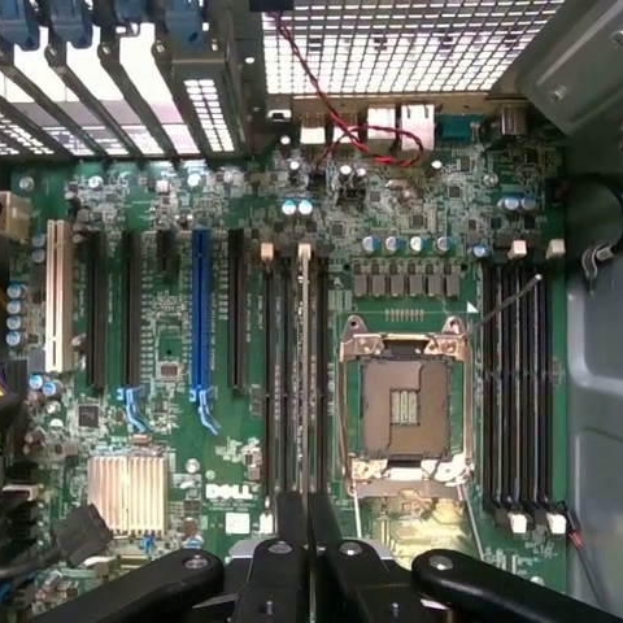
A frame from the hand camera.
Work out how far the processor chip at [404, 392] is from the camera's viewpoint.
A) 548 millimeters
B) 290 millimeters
B)
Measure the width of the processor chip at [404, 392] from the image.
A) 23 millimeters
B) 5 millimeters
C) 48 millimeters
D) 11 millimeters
C)
